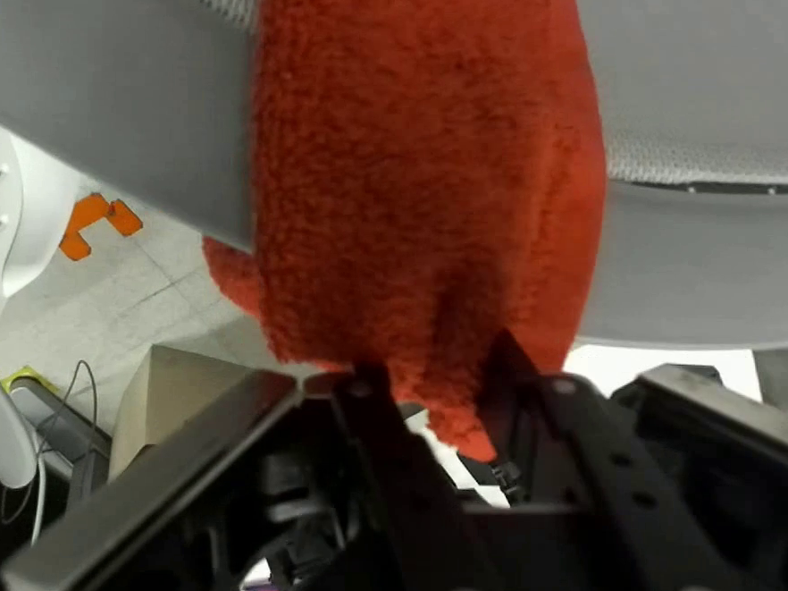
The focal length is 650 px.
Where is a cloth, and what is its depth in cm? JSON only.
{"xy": [429, 162], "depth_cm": 13.7}
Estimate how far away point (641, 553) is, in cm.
8.1
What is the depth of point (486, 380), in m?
0.14
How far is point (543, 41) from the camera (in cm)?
14.3
